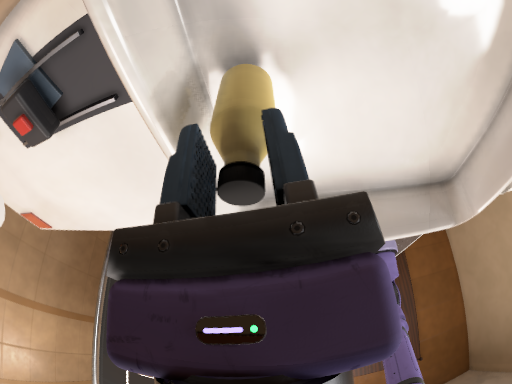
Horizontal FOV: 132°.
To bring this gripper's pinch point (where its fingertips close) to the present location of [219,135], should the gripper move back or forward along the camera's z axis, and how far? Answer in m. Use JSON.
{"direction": "forward", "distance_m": 0.018}

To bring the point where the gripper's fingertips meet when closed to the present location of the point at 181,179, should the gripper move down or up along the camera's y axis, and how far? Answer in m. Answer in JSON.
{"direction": "down", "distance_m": 0.025}

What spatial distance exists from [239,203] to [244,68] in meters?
0.12

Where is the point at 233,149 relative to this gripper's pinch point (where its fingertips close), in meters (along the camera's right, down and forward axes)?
(-0.003, 0.003, 0.010)

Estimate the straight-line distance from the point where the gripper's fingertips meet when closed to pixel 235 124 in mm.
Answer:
18

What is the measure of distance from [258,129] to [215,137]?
3.1 cm

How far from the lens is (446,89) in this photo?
20.2 cm

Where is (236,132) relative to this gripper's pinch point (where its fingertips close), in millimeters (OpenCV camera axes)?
(-1, -8, 11)

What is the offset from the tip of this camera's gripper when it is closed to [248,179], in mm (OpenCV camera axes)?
(7, 23, -6)

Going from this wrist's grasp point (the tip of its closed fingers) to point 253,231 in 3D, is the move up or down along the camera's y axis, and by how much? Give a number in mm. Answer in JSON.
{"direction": "down", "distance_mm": 42}

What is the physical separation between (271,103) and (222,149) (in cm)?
5.5

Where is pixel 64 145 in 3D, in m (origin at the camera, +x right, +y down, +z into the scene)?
(-0.368, -0.089, 0.307)

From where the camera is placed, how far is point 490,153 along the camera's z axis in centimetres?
23.9

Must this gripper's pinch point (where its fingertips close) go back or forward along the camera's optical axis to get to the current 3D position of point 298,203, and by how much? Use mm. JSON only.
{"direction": "back", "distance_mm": 59}

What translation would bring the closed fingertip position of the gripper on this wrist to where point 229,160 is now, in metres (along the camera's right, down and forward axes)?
(-0.005, 0.011, 0.008)

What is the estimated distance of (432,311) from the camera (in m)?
2.02

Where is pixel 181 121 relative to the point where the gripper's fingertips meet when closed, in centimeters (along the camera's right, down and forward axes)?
(-5.0, -2.8, 4.4)

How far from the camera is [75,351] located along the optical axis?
1.25m

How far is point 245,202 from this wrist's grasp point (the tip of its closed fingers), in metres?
0.04

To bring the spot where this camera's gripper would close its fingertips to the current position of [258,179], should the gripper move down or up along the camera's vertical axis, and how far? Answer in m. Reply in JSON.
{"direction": "down", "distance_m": 0.023}
